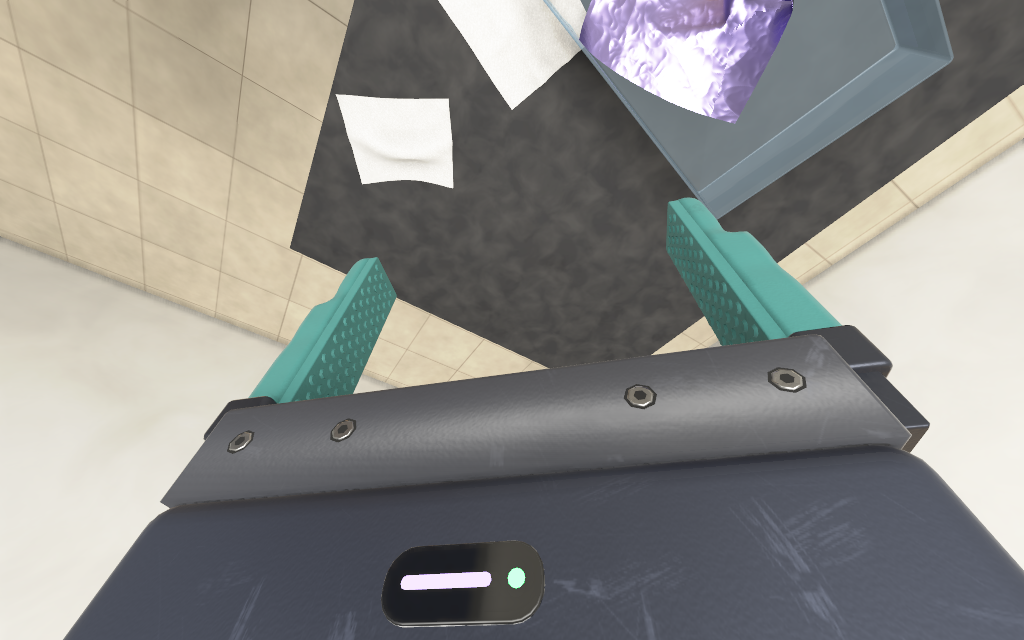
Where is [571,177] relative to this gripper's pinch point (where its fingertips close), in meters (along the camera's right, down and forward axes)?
(0.095, -0.209, 0.480)

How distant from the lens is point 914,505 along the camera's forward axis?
0.132ft

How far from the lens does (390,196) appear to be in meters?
0.669

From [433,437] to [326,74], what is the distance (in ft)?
4.812

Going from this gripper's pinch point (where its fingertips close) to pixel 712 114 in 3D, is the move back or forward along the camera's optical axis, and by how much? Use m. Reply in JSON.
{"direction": "forward", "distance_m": 0.346}

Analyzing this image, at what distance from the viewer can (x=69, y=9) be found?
3.595ft

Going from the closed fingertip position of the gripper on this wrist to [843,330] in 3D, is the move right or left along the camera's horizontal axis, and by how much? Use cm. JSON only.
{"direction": "right", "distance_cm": 6.1}

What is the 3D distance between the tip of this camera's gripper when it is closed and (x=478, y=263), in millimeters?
616

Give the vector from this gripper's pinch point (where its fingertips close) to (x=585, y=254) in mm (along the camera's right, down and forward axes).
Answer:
(138, -99, 580)

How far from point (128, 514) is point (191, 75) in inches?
59.36

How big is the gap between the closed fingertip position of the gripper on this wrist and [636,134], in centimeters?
53.4

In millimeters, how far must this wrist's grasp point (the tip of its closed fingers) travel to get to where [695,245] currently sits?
64

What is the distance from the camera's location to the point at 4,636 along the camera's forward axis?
108.3 centimetres

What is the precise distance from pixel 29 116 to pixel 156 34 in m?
0.641

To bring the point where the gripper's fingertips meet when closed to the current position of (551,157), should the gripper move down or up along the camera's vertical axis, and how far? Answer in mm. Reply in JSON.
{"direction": "up", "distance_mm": 233}

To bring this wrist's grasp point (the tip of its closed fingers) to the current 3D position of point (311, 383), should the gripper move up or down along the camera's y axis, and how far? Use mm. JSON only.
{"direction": "down", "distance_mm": 44}

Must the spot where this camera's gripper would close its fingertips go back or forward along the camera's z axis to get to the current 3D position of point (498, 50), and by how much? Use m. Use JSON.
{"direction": "forward", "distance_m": 0.365}

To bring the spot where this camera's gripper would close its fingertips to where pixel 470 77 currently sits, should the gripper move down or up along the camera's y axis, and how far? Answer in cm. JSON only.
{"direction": "up", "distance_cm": 31.6}

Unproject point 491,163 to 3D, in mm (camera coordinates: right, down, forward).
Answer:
(-33, -254, 621)

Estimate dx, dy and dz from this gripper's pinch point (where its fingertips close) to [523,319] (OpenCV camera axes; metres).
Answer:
(0.023, 0.025, 0.704)
